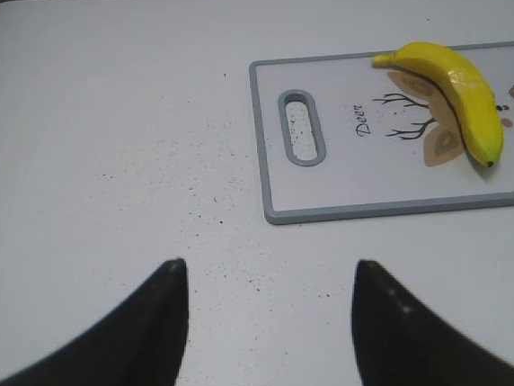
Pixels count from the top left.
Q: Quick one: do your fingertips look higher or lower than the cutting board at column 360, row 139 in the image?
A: Lower
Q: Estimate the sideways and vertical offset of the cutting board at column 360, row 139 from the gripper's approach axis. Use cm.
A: 9.4 cm right and 4.8 cm down
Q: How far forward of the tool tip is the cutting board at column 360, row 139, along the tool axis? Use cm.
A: 32.7 cm
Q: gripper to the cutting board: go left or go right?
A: Right
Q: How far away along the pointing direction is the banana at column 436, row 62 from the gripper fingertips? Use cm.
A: 37.6 cm
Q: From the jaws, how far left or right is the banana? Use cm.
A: 17.7 cm right
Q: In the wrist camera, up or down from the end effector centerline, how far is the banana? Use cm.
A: 2.2 cm up
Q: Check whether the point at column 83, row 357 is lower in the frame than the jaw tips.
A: Yes
